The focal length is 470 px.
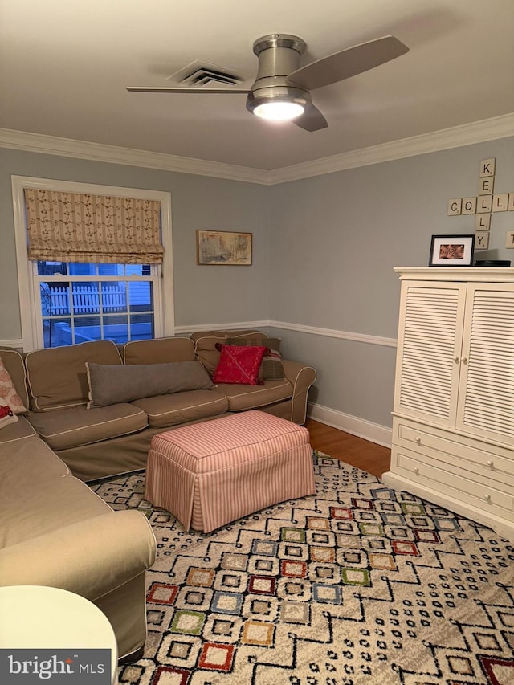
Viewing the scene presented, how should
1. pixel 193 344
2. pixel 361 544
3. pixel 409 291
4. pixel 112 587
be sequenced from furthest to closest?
1. pixel 193 344
2. pixel 409 291
3. pixel 361 544
4. pixel 112 587

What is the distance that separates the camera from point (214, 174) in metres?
4.59

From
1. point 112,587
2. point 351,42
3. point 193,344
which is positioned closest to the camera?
point 112,587

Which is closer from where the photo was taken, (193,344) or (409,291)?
(409,291)

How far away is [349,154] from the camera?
4.07 meters

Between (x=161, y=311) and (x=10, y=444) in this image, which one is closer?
(x=10, y=444)

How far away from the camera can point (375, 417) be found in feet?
13.7

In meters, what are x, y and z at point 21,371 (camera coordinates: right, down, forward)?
(-1.74, 0.21, 3.46)

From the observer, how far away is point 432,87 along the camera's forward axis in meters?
2.55

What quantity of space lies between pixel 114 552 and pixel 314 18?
216cm

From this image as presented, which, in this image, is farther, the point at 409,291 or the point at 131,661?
the point at 409,291

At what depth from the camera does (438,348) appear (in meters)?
3.01

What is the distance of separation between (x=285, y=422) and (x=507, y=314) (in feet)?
4.95

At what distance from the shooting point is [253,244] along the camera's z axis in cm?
503

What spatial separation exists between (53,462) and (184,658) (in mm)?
1195

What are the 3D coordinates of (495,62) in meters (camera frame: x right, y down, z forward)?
(1.14, -1.34, 2.24)

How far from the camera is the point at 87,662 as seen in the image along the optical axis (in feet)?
3.54

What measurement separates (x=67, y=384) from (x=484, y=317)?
2942 millimetres

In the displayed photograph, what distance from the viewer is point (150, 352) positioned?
4.09 meters

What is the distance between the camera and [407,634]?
1992 millimetres

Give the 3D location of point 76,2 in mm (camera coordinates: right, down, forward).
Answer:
(-673, -1268, 1748)

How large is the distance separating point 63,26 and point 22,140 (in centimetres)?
192

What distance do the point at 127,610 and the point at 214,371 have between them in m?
2.66
